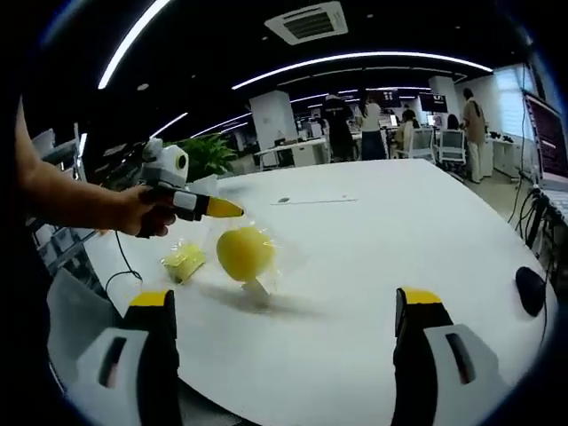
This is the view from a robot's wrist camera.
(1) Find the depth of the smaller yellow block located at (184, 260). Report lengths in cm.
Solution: 34.7cm
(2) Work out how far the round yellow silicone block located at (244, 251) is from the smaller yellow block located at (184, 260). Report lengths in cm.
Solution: 20.1cm
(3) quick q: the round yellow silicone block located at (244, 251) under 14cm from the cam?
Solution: no
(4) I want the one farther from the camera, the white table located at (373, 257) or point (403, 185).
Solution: point (403, 185)
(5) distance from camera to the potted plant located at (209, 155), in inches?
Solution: 31.5in
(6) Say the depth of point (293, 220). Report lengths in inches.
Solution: 20.1in
